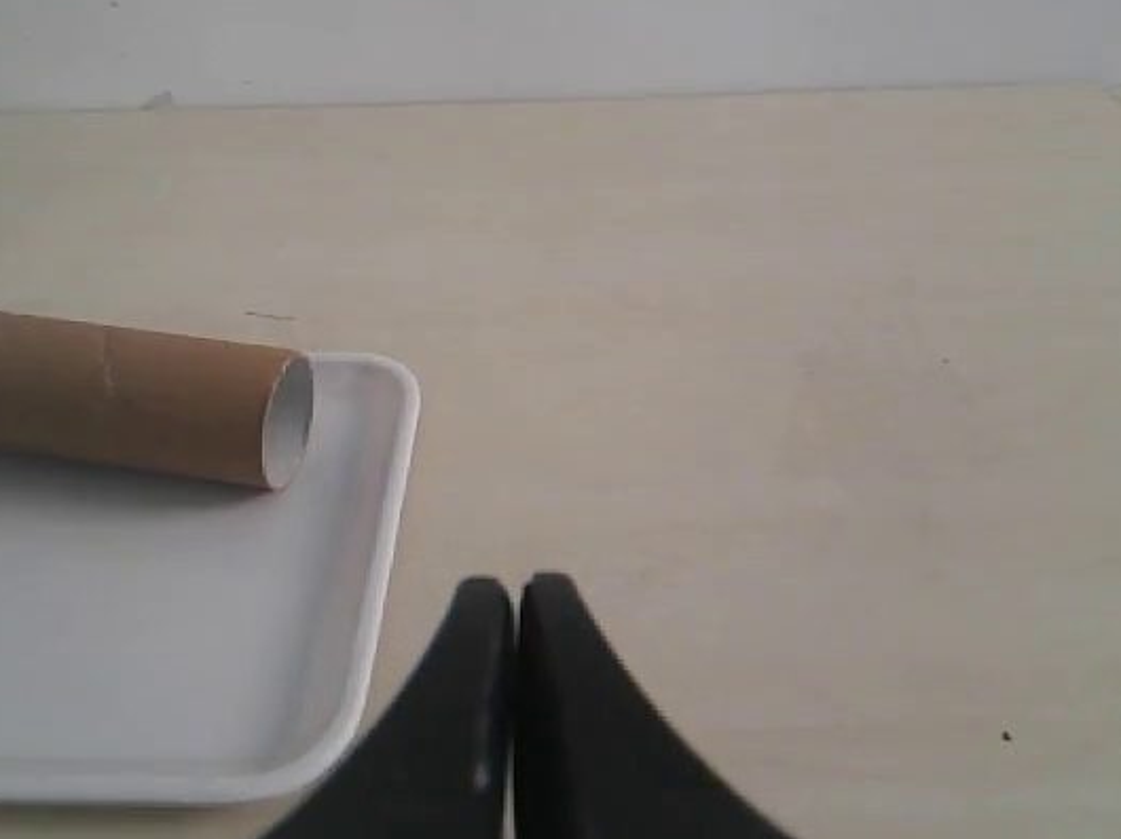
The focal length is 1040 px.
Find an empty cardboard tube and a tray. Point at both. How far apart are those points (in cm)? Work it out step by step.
Empty cardboard tube: at (64, 387), depth ~ 35.9 cm
Tray: at (127, 649), depth ~ 32.2 cm
Gap in the image plane ~ 8.8 cm
Depth gap = 35.9 - 32.2 = 3.7 cm
Total distance = sqrt(gap in the image plane**2 + depth gap**2) = sqrt(8.8**2 + 3.7**2) = 9.5 cm
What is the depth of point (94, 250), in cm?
52.6
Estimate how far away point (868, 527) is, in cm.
35.4
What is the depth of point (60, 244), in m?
0.533
